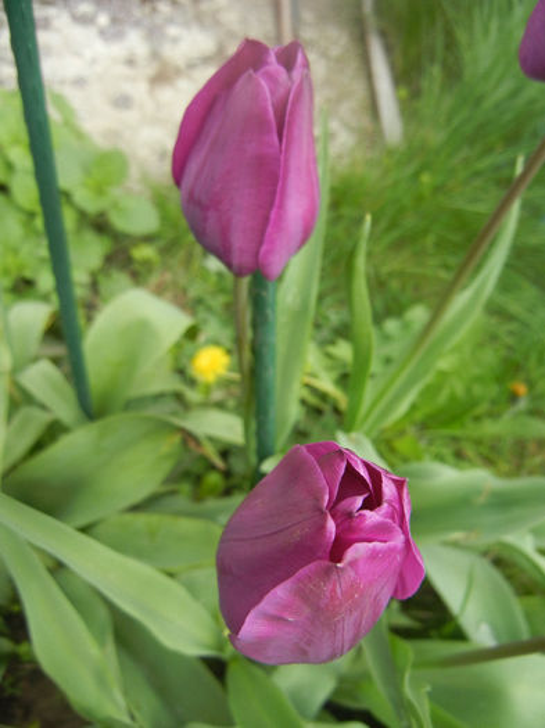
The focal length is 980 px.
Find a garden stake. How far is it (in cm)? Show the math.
Pixel: (264, 362)
Endpoints: (260, 273), (260, 465)
Apparent span = 465 - 273 = 192 px
True span ≈ 6.1 cm
Depth = focal length · true span / apparent span = 980 · 6.1 / 192 = 31.1 cm
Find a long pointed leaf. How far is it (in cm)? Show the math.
Pixel: (441, 336)
Endpoints: (366, 433), (519, 200)
Apparent span = √((519 - 366)² + (433 - 200)²) = 279 px
True span ≈ 11.1 cm
Depth = focal length · true span / apparent span = 980 · 11.1 / 279 = 39.0 cm
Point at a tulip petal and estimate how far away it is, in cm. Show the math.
Pixel: (293, 186)
Endpoints: (273, 278), (307, 72)
Apparent span = √((307 - 273)² + (278 - 72)²) = 209 px
True span ≈ 5.6 cm
Depth = focal length · true span / apparent span = 980 · 5.6 / 209 = 26.3 cm
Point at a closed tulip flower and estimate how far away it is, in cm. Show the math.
Pixel: (250, 160)
Endpoints: (244, 273), (258, 43)
Apparent span = √((258 - 244)² + (273 - 43)²) = 230 px
True span ≈ 6.0 cm
Depth = focal length · true span / apparent span = 980 · 6.0 / 230 = 25.6 cm
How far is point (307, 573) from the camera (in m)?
0.223
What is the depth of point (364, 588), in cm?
22.9
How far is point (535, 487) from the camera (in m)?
0.332
